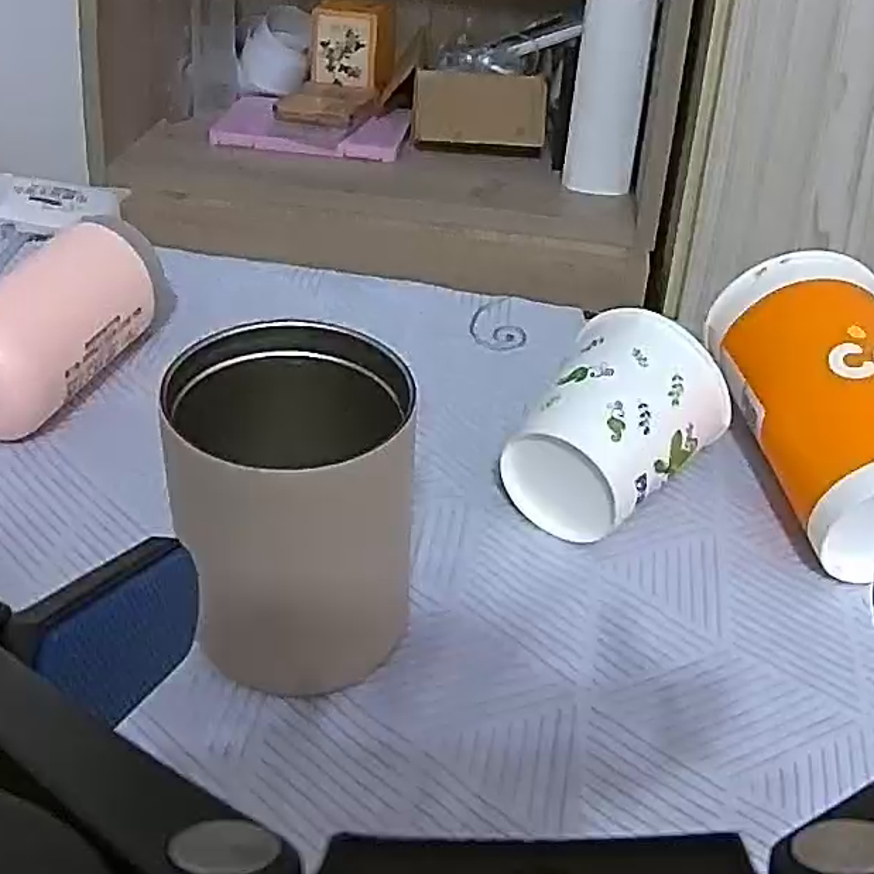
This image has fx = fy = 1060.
**To make the white floral paper cup at (614,424)'s bounding box enclose the pink cup at (50,349) as well, do you extend it on the left or right side?**
left

**Suppose another picture is butted against this photo's left edge. Is the white floral paper cup at (614,424) nearer that shared border than the opposite edge?**
no

**Using the usual image convention with the origin at the top-left corner, which has a greater row index: the taupe metal cup at (290,501) or the pink cup at (50,349)?**
the taupe metal cup

**If I put my fingers on the right side of the orange paper cup at (833,405), from the camera's view, are they between the orange paper cup at (833,405) and the pink cup at (50,349)?**
no

**Is a left pan the correct fix for the taupe metal cup at (290,501) being off-centre?**
yes

